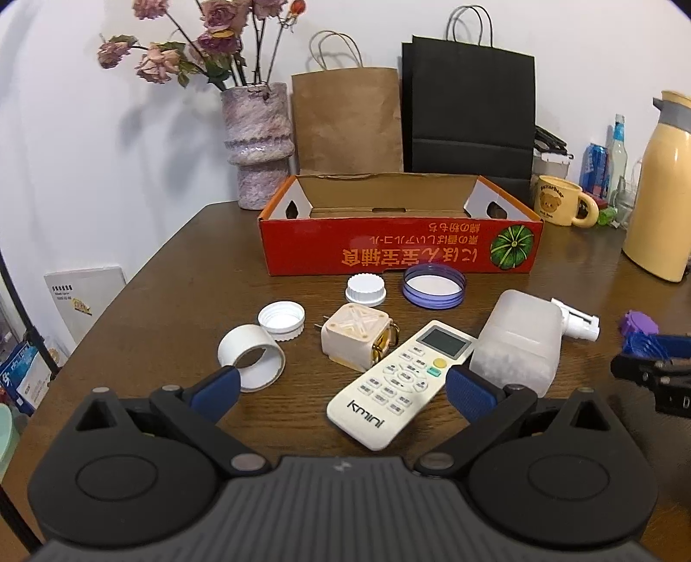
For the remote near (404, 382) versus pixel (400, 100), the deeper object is pixel (400, 100).
